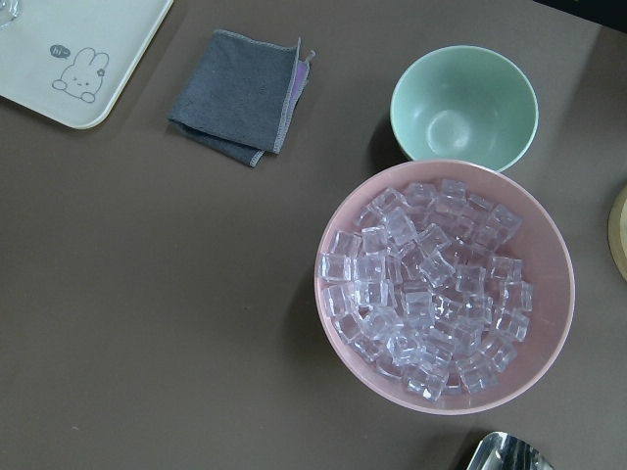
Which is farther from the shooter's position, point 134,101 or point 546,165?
point 134,101

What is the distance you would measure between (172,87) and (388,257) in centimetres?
31.6

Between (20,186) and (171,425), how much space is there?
0.31m

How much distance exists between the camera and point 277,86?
49.4 centimetres

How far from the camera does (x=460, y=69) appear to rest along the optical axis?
1.458ft

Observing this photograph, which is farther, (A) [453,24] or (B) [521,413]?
(A) [453,24]

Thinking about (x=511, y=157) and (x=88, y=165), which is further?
(x=88, y=165)

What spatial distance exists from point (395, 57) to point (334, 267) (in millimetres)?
271

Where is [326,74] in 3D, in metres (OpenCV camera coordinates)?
(0.013, -0.177, 0.505)

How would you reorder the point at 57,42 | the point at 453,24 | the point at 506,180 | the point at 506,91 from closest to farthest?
the point at 506,180 < the point at 506,91 < the point at 453,24 < the point at 57,42

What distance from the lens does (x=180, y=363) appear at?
1.476 ft

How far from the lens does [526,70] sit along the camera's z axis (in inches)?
19.21

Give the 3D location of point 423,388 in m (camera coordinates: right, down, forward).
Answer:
(0.086, 0.122, 0.359)

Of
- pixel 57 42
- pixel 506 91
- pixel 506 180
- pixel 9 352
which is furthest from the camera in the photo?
pixel 57 42

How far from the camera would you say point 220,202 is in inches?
19.02

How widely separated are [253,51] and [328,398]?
37.8cm

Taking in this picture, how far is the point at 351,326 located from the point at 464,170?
162 mm

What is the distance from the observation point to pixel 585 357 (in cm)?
42.2

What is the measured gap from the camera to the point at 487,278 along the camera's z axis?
401mm

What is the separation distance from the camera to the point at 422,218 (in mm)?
411

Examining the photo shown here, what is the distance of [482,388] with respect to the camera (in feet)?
1.16

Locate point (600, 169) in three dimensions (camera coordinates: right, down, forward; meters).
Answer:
(0.290, -0.065, 0.459)

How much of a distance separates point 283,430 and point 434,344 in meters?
0.17
